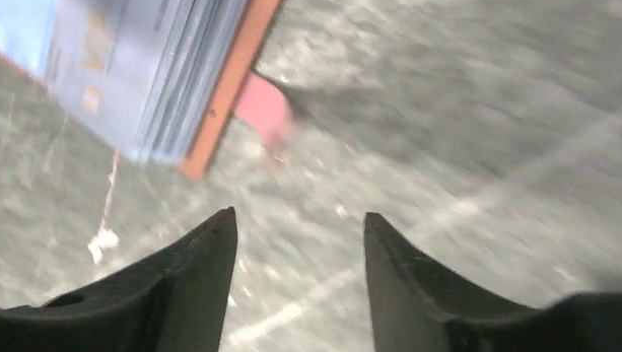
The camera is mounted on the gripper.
depth to the spot at pixel (16, 78) - 22.8 centimetres
sensor-to-spot at pixel (583, 20) distance - 14.4 centimetres
foreground pick, the spot at pixel (585, 97) vs the spot at pixel (350, 215) - The spot at pixel (585, 97)
distance camera to the spot at pixel (131, 138) - 19.4 centimetres
the spot at pixel (228, 315) or the spot at pixel (452, 104) nearer camera - The spot at pixel (452, 104)
